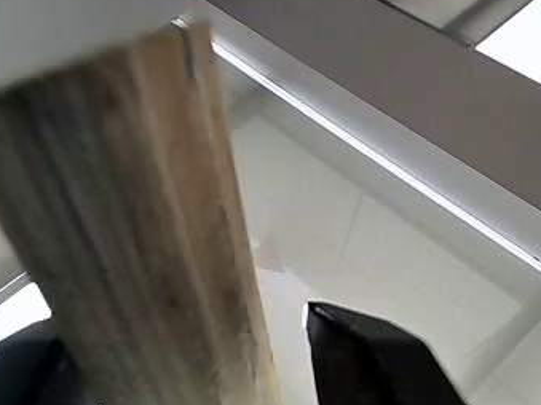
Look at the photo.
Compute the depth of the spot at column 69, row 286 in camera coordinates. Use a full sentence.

The z-distance from the camera to the spot at column 69, row 286 is 2.4 inches.

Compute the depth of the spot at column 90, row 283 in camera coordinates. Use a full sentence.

The z-distance from the camera to the spot at column 90, row 283 is 2.4 inches.

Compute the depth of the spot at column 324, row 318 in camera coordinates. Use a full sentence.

The z-distance from the camera to the spot at column 324, row 318 is 3.3 inches.

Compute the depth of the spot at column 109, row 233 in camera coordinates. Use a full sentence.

The z-distance from the camera to the spot at column 109, row 233 is 2.4 inches.

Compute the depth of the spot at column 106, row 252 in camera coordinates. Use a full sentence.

The z-distance from the camera to the spot at column 106, row 252 is 2.4 inches.

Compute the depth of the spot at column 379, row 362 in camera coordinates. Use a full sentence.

The z-distance from the camera to the spot at column 379, row 362 is 2.6 inches.

